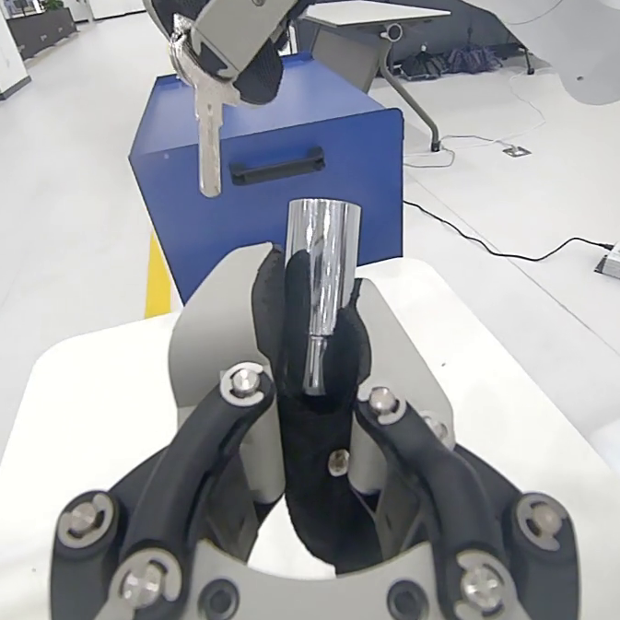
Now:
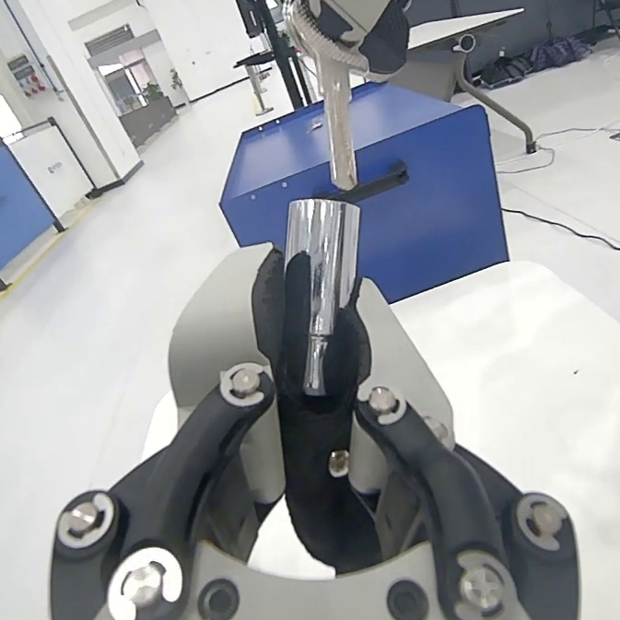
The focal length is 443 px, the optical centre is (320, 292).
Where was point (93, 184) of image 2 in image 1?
out of view
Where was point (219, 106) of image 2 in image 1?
[128, 32]
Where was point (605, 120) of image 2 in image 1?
[502, 133]
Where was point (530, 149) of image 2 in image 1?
[434, 148]
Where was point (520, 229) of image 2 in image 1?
[415, 223]
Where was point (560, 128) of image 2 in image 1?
[463, 133]
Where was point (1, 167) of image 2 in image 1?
out of view
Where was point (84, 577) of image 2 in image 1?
on the gripper
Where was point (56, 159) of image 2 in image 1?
out of view
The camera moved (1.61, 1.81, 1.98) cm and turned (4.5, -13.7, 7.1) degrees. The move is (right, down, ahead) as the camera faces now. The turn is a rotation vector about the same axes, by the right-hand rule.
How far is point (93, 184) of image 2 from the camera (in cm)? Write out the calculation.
In image 1: out of view, so can't triangulate
Depth by eye: about 596.1 cm
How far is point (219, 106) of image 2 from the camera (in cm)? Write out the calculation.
In image 1: (128, 32)
Lens distortion: too large to triangulate
Depth by eye: about 723.9 cm
